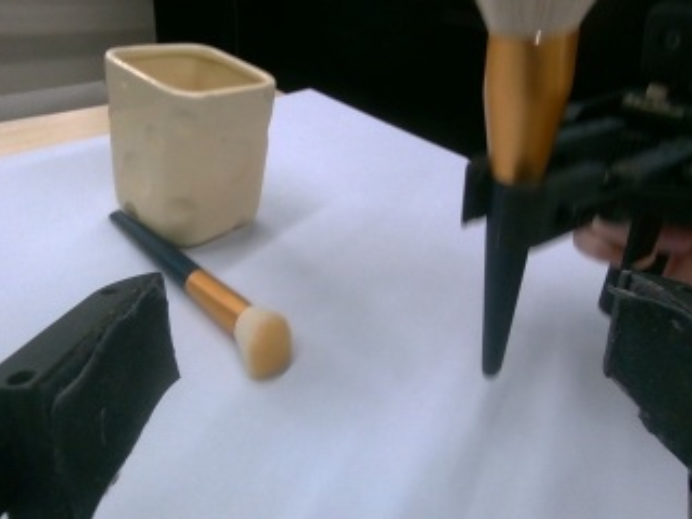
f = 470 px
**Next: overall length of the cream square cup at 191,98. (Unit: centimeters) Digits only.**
13.6

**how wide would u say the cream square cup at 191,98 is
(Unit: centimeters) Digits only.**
9.6

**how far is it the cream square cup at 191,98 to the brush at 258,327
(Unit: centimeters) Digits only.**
12.9

